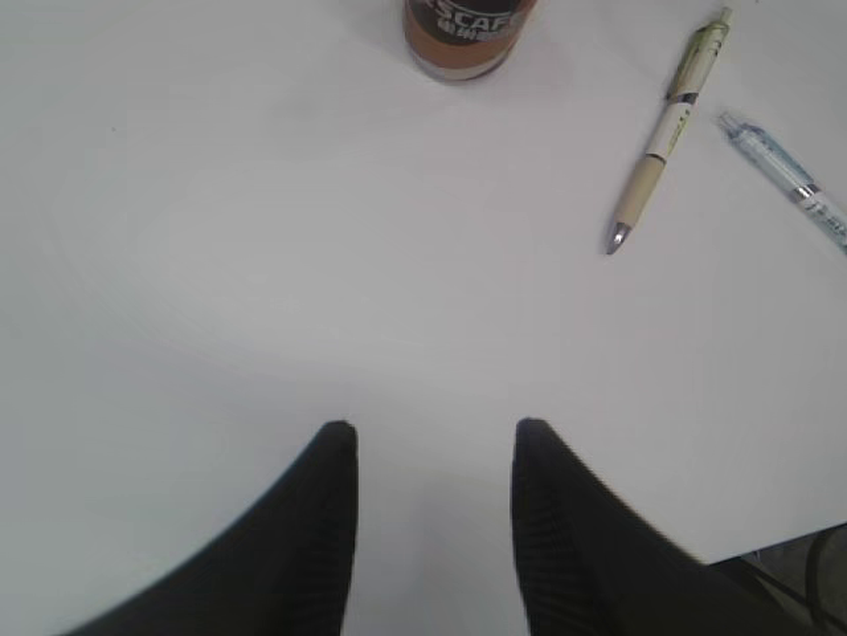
### sideways + vertical offset from gripper axis to the coffee bottle
A. right by 0.012 meters, up by 0.075 meters
B. right by 0.012 meters, down by 0.075 meters
A.

### Do the fingers need to come up or go down in the wrist cam's view to aim at the pen at x=704, y=47?
A. up
B. down
A.

### What's the horizontal offset of the pen at x=704, y=47 from the tool tip in this view?
A. right by 0.141 meters
B. left by 0.141 meters
A.

### find the forward offset of the pen at x=704, y=47 from the fingertips along the tool axis
A. 0.170 meters
B. 0.263 meters
C. 0.109 meters
B.

